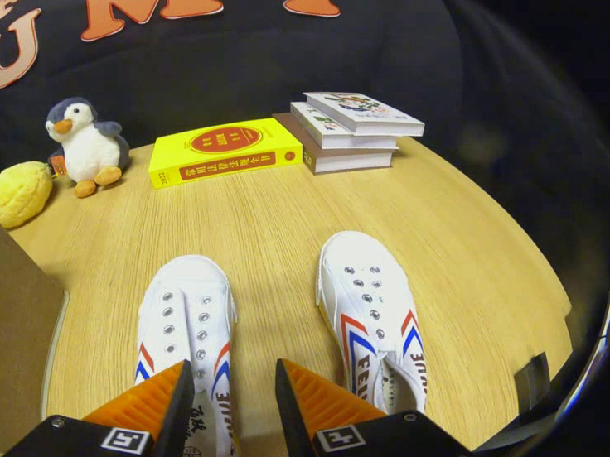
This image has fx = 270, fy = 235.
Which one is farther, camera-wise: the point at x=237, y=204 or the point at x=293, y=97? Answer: point at x=293, y=97
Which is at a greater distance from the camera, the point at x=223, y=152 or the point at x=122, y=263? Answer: point at x=223, y=152
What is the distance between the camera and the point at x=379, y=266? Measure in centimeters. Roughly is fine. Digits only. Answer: 24
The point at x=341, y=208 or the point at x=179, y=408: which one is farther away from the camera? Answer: point at x=341, y=208
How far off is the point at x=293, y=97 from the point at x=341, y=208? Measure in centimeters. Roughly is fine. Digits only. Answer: 47
